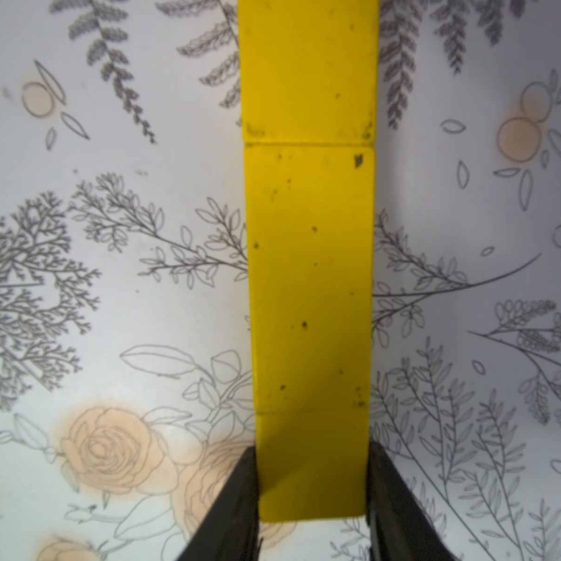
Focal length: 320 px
Can u tell how long the end brick is
I need it in centimeters.
Answer: 9.0cm end to end.
Grasp planning: width of the end brick (centimeters)?
Answer: roughly 2.9cm
What's the range from the camera to the end brick (centimeters)?
Answer: 7.5cm or so.
